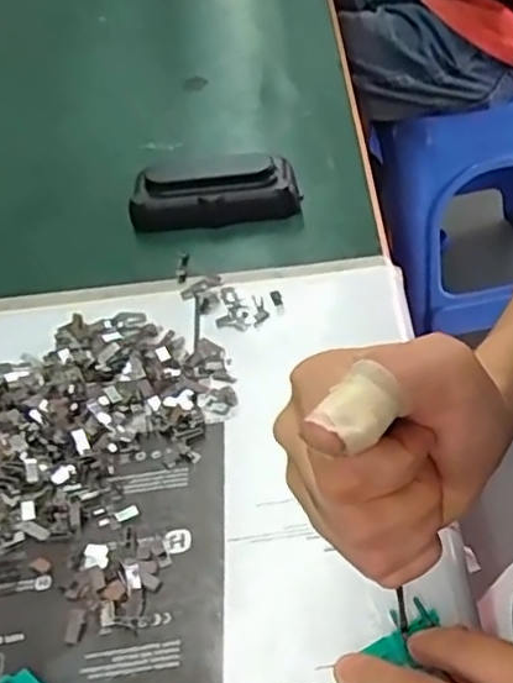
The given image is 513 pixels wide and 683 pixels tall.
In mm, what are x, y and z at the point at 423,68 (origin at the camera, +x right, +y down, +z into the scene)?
(226, -353, 995)

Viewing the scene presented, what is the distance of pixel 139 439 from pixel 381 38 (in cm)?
79.3

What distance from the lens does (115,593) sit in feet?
1.058

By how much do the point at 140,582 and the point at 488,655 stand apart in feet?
0.526

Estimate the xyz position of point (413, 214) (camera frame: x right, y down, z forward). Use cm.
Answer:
(24.5, -18.9, 112.7)

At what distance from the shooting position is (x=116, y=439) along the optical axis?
38.7 centimetres

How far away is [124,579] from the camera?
32.6 centimetres

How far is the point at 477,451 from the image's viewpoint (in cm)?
23.5

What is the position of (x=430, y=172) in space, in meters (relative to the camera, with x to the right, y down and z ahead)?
(0.261, -0.243, 1.087)

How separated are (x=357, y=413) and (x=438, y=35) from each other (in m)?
0.950

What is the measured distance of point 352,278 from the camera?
1.496 feet

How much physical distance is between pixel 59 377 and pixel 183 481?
0.098m

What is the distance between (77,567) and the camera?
33.9 centimetres

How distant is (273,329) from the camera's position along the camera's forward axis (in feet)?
1.426

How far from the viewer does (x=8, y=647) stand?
0.317 metres

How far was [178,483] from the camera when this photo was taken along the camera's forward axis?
1.201ft
